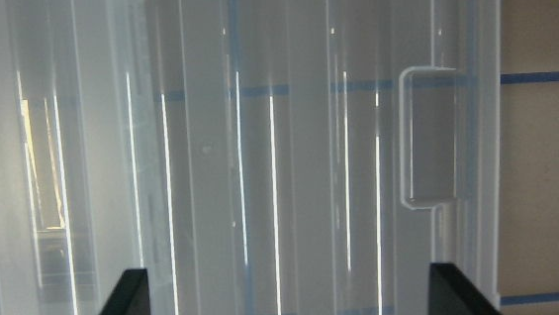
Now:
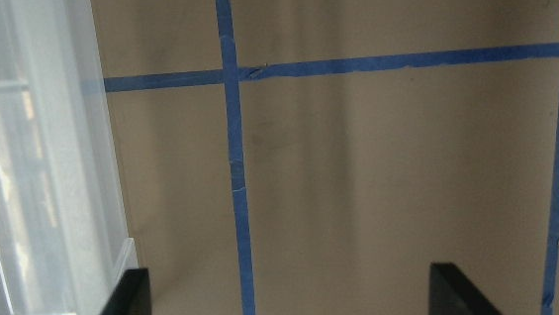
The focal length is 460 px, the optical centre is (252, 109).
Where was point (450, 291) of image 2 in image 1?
on the gripper
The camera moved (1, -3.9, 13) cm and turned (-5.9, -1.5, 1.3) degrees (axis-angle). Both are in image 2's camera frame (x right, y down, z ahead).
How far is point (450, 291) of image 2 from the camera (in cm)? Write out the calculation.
In image 1: it moves with the camera, so can't triangulate
Estimated depth ≈ 12.9 cm
